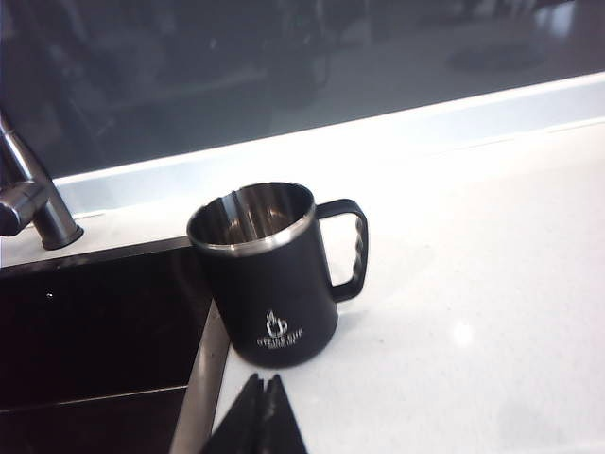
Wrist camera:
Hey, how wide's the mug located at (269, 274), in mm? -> Approximately 111 mm.
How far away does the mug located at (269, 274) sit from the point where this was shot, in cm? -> Somewhere near 25.5 cm.
